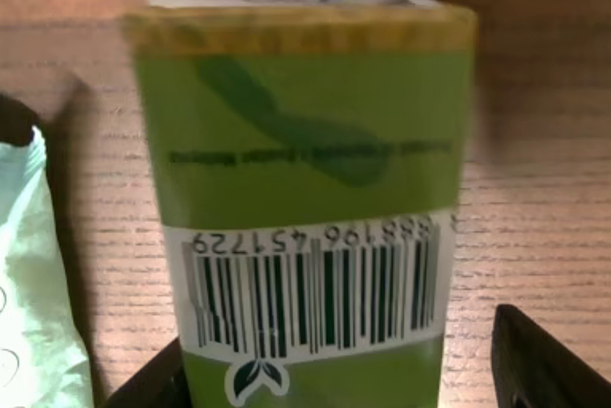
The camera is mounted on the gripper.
For the packet @ (307, 80), what's the left/right correction for the gripper? Answer in centimetres. Answer: Left 0.4 centimetres.
up or down, gripper frame, gripper line to the packet @ (307, 80), how far
Answer in centimetres. Answer: Up 5.6 centimetres.
lateral delta fingertips to the black barcode @ (317, 302)
Answer in centimetres. Answer: Left 0.3 centimetres.
I'm the arm. In my wrist camera, how far is the black barcode @ (317, 302) above or below where I'm pointing? Answer in centimetres. Answer: Up 3.0 centimetres.
